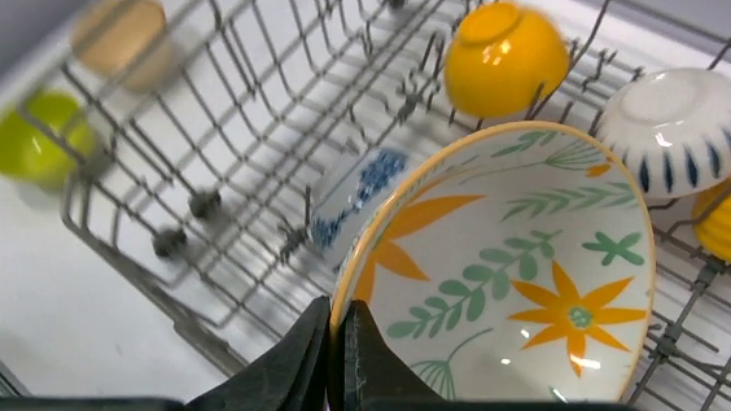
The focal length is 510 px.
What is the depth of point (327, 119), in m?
0.546
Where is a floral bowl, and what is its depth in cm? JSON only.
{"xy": [500, 270], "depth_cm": 19.4}
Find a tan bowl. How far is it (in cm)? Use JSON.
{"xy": [127, 35], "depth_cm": 61.6}
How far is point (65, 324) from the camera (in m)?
0.505
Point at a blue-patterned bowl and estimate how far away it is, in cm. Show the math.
Location: (677, 126)
Edge pixels: (641, 79), (724, 178)
Apparent span = √((724 − 641)² + (178 − 79)²) = 129 px
Physical span ≈ 9.5 cm
Distance from the camera = focal length × physical span ÷ apparent span = 510 × 9.5 ÷ 129 = 37.6 cm
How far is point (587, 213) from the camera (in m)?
0.175
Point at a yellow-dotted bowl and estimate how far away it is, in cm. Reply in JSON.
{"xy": [507, 49], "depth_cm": 41.1}
